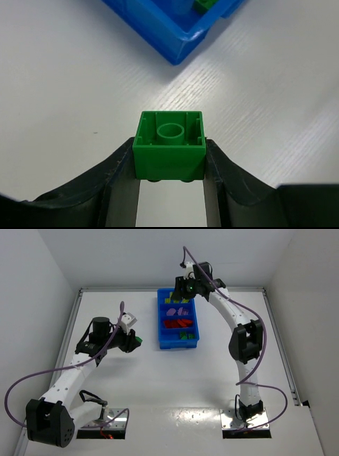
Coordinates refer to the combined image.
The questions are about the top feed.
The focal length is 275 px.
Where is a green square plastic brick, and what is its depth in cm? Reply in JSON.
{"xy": [169, 144], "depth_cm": 13.2}
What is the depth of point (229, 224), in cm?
6.2
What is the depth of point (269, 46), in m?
0.36
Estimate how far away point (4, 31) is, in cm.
31.0
